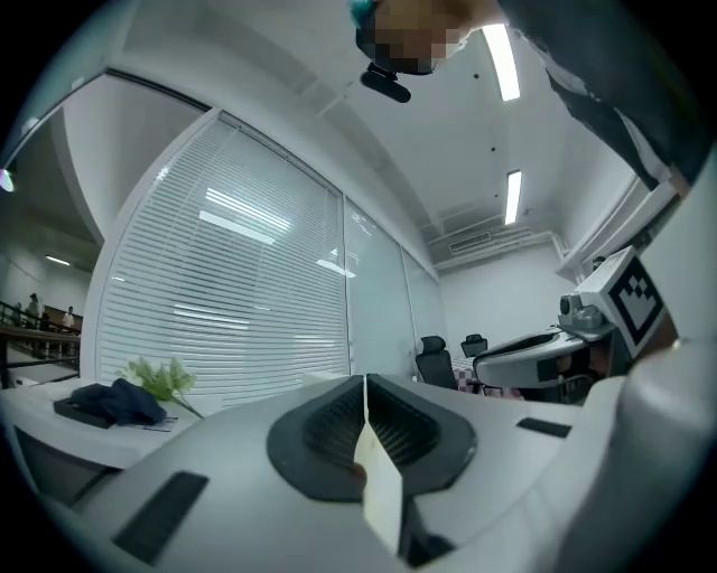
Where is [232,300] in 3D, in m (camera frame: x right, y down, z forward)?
(-0.491, 0.045, 0.559)

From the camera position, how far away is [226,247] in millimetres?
579

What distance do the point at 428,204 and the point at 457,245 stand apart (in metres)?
1.278

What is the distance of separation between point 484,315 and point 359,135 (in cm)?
391.2

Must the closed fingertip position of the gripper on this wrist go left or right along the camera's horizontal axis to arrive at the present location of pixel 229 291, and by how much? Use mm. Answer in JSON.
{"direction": "left", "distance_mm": 512}

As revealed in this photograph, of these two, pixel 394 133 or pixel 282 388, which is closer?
pixel 282 388

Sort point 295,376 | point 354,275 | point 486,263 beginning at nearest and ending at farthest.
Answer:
point 295,376
point 354,275
point 486,263

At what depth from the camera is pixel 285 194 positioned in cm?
88.1

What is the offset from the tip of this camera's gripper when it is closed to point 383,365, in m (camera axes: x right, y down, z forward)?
(0.171, 0.540, 1.125)

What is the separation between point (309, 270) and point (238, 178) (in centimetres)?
62.0

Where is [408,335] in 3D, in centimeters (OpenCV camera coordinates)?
(50.6, 49.2, 172.1)

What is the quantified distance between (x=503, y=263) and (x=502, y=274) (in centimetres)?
27.2

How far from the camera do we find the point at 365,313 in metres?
1.210

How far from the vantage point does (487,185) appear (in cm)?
219.1

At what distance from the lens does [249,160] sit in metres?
0.710

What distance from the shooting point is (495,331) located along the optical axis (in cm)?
292.6

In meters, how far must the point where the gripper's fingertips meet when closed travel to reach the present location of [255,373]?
0.664

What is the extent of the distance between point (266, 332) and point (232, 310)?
0.162 meters

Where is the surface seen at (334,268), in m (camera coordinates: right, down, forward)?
(-0.168, -0.135, 1.078)

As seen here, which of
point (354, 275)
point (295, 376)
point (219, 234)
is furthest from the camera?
point (354, 275)

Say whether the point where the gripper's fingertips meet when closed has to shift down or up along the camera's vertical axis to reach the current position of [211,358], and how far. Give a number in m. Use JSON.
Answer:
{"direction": "down", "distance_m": 0.186}

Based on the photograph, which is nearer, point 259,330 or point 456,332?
point 259,330

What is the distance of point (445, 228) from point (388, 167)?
1.925m

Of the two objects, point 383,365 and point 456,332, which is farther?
point 456,332

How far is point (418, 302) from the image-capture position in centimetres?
223.0

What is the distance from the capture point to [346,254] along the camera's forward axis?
1204 mm

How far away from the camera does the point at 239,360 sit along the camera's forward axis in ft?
1.703
